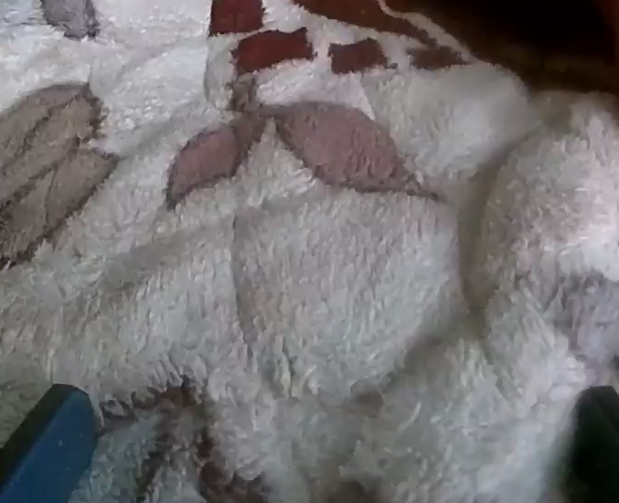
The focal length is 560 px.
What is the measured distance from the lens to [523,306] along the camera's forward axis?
107 millimetres

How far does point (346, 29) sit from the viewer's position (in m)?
0.206

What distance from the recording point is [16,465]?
0.259ft

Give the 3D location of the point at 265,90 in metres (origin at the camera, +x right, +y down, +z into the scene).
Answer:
(-0.015, -0.054, 0.184)

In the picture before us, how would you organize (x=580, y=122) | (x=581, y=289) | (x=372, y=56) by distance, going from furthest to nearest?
(x=372, y=56) → (x=580, y=122) → (x=581, y=289)

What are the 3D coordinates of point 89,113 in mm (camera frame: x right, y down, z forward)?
(-75, -46, 176)

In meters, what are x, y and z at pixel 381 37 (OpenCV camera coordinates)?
(0.027, -0.082, 0.202)

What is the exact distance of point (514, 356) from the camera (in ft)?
0.331

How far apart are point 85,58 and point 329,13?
9.8cm

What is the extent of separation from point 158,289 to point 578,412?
0.314ft

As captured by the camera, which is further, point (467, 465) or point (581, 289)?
point (581, 289)

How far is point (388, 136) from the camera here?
6.40 inches

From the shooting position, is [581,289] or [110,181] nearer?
[581,289]

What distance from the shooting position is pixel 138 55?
0.633ft

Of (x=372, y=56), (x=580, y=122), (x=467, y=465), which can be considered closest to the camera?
(x=467, y=465)

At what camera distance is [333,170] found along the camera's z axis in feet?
0.504

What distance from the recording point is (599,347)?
0.343 feet

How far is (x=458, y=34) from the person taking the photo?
8.08 inches

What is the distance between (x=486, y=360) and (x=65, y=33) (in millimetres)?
179

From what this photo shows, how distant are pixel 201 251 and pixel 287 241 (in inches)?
0.84

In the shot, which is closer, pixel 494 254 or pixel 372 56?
pixel 494 254

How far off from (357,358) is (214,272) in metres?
0.041
